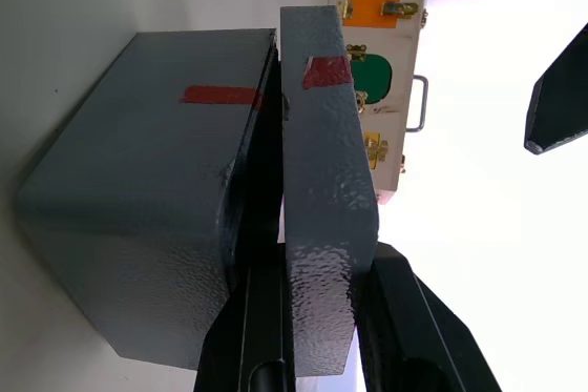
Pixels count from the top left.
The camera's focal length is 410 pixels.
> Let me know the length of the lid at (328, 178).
0.099 m.
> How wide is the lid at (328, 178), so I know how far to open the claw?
0.016 m.
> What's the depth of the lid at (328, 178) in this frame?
0.074 m.
